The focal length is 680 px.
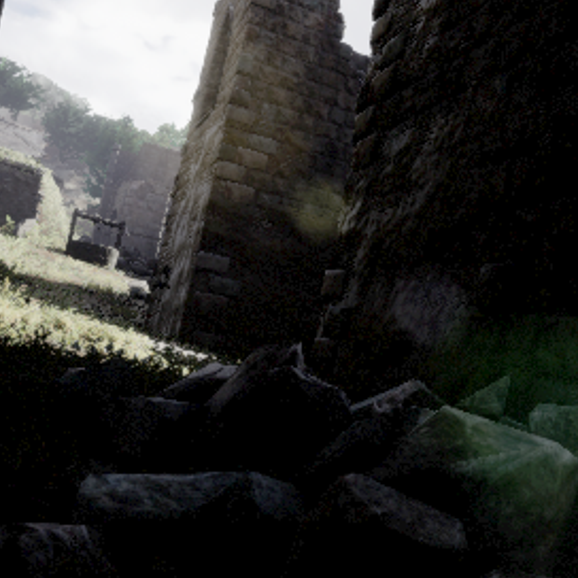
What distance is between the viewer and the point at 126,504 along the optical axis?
280 cm

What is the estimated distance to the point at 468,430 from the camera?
8.06 feet

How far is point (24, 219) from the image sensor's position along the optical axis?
28034 mm

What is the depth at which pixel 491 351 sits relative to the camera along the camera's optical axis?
16.3 ft

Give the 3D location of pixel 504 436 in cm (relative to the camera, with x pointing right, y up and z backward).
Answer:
(79, -53, -242)

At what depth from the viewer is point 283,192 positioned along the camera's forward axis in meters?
15.9

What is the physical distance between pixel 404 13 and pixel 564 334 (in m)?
5.26

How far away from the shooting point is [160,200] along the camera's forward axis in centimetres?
4760

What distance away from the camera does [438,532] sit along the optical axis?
6.70ft

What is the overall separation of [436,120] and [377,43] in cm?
260

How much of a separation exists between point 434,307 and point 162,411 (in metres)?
2.90

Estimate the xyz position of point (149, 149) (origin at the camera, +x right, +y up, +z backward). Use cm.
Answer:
(-1061, 1103, -5459)

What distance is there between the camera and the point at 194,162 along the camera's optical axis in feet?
60.9

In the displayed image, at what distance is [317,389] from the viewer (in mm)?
3505

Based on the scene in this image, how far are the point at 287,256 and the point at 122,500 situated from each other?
43.2ft

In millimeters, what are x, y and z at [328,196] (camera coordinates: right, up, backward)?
(1015, 2233, -16211)
